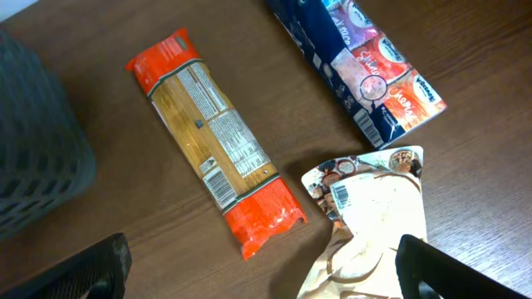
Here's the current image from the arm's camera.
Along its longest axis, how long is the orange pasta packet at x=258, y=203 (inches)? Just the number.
11
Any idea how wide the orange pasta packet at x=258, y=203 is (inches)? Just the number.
3
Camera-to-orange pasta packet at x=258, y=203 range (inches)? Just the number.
12
